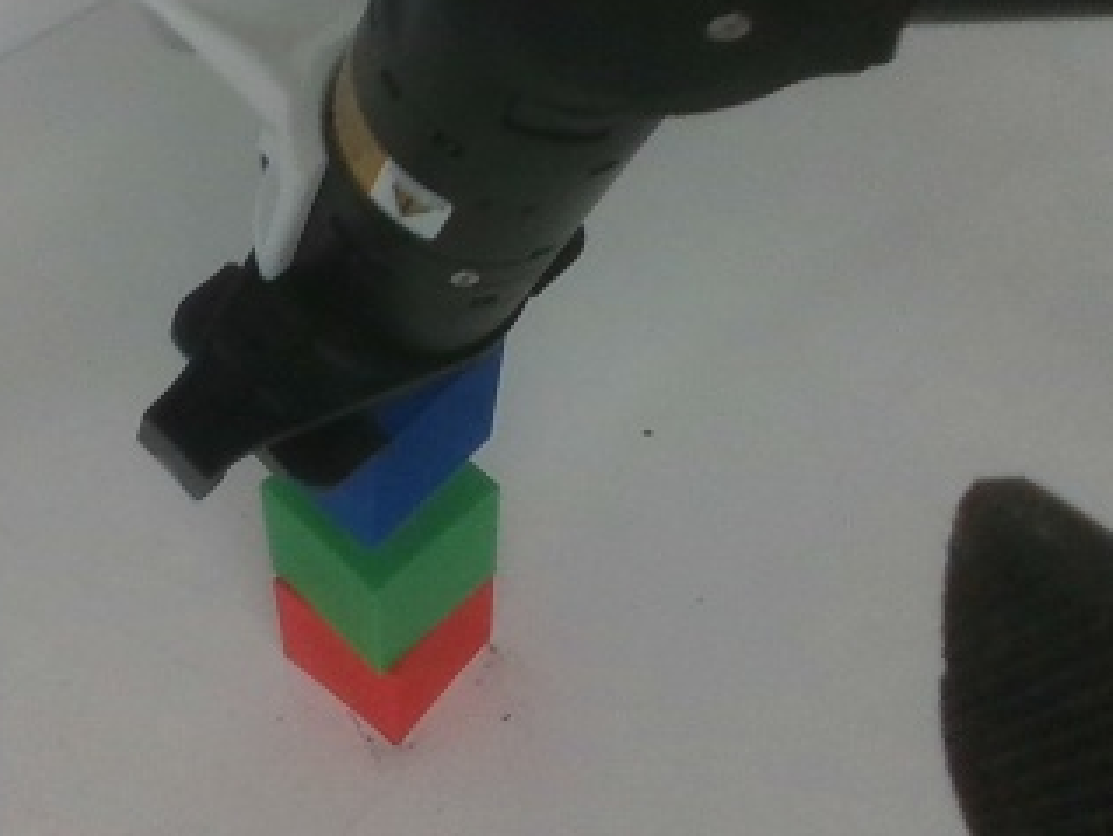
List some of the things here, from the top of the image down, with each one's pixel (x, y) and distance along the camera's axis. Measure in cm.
- green cube: [386, 596]; 44.9 cm
- red cube: [393, 701]; 49.7 cm

